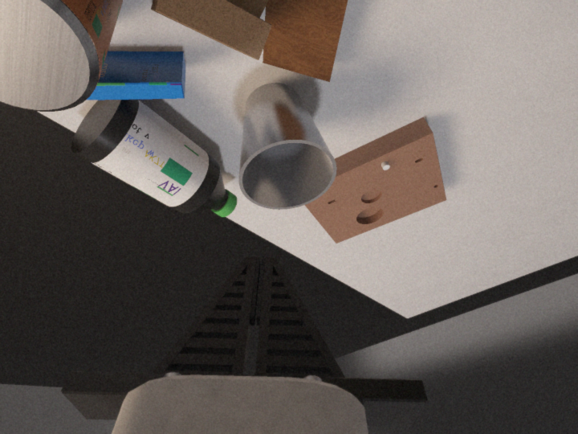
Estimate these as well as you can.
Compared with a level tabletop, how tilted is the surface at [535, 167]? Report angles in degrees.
about 0°

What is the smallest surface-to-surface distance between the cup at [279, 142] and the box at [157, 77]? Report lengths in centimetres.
about 5.5 centimetres

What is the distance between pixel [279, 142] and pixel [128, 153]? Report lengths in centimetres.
about 12.7 centimetres

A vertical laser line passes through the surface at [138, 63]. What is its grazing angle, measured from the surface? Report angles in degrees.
about 0°

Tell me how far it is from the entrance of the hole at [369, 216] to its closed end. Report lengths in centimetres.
about 1.2 centimetres

